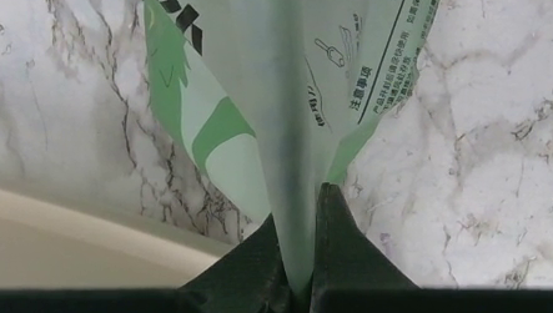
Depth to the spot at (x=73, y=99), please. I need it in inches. 12.2 in, roughly.
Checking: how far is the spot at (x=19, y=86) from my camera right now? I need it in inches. It's about 12.2 in away.
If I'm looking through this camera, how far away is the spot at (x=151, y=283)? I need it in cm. That's 22.2 cm.
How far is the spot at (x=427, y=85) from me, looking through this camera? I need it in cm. Roughly 29.2 cm.
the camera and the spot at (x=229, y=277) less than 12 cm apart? Yep.
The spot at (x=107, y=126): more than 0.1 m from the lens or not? Yep.
